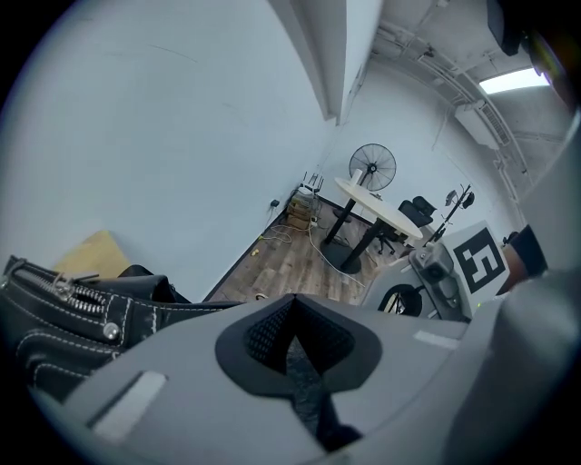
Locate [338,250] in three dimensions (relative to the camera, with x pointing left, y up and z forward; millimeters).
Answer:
(-552, -236, 1561)

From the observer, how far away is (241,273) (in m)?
0.937

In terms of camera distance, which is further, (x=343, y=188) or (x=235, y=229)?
(x=343, y=188)

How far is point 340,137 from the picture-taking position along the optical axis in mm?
1876

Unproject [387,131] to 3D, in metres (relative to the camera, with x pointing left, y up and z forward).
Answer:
(-1.492, 1.548, 1.593)

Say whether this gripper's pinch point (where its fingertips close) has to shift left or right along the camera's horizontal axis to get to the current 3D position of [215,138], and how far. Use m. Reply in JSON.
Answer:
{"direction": "left", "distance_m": 0.209}

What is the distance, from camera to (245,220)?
30.08 inches

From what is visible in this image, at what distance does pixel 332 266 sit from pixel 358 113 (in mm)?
2272

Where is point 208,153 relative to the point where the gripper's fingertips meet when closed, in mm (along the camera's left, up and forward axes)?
(228, 256, 193)

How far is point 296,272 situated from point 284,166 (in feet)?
2.749

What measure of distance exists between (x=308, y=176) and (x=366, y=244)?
4.121 feet

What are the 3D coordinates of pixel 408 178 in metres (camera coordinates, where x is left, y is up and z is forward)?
(-1.973, 0.872, 1.799)

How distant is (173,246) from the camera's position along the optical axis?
0.333 meters

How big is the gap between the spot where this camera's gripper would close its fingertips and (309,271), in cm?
112.9

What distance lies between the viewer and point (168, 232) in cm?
29.4

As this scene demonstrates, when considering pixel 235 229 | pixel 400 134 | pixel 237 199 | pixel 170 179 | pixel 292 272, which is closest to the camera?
pixel 170 179

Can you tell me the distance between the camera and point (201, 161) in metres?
0.296

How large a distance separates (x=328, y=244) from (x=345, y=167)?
140.3cm

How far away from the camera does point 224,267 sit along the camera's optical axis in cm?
78.1

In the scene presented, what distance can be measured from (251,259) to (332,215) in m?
1.630

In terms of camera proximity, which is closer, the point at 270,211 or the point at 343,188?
the point at 343,188

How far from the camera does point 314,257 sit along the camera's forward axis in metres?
1.345

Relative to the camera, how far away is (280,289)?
0.958m

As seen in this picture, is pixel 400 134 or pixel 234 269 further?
pixel 400 134

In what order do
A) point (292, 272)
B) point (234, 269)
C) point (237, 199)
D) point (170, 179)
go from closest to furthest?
point (170, 179)
point (237, 199)
point (234, 269)
point (292, 272)

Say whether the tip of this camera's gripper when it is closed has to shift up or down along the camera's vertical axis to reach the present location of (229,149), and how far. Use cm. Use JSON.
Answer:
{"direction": "up", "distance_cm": 30.5}

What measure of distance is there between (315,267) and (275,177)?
86.1cm
